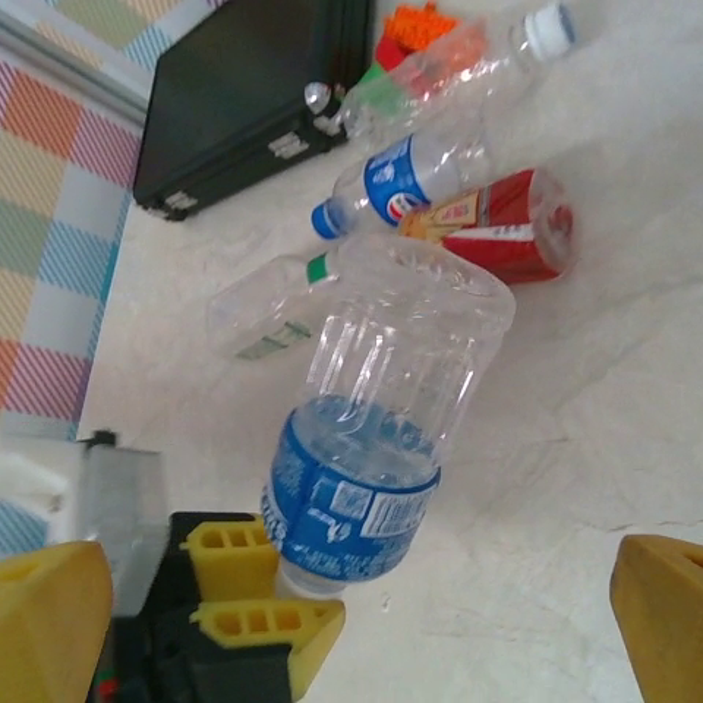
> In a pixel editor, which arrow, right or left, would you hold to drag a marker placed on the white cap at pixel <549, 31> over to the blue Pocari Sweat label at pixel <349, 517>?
left
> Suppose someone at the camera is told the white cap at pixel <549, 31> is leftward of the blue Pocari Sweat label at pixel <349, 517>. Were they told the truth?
no
